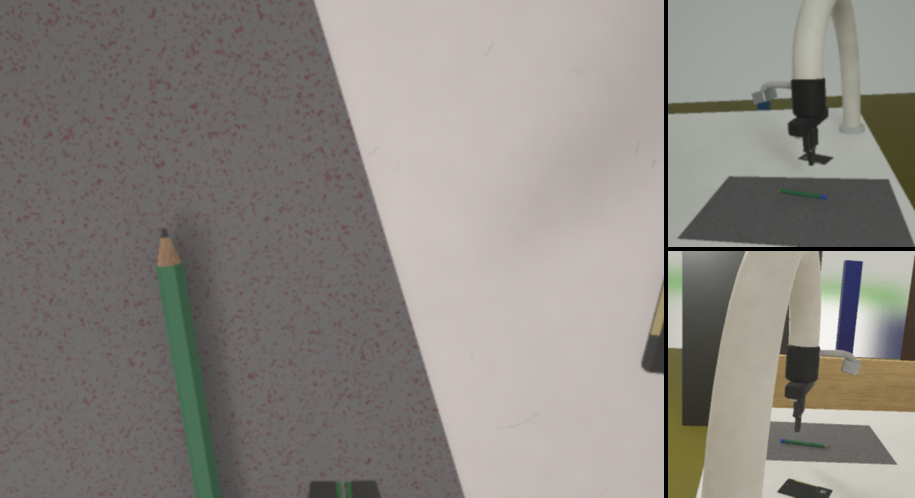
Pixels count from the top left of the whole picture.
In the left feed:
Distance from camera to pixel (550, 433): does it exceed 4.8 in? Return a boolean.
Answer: True
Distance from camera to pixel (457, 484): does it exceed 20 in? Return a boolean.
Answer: False
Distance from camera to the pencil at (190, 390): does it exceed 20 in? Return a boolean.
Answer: False
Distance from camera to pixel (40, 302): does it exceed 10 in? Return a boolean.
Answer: False
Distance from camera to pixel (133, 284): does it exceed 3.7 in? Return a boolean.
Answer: True
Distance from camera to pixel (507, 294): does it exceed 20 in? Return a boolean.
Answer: False
